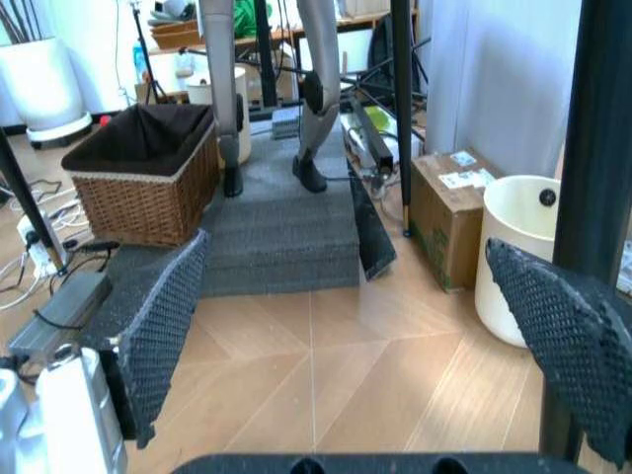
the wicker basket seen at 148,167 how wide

approx. 48.9 centimeters

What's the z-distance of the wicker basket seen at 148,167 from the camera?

approx. 91.3 centimeters

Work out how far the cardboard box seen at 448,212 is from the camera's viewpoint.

approx. 85.0 centimeters

